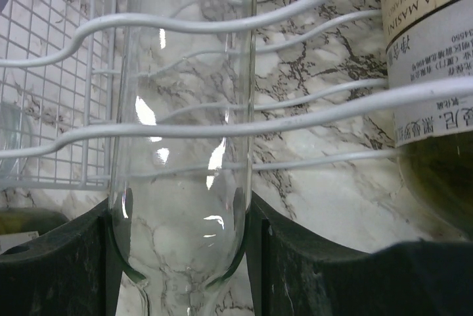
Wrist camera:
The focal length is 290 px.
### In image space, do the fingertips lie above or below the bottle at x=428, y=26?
In the photo, the fingertips are below the bottle at x=428, y=26.

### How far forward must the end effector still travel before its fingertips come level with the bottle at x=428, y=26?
The bottle at x=428, y=26 is 2.4 cm ahead.

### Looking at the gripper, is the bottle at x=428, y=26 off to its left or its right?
The answer is right.

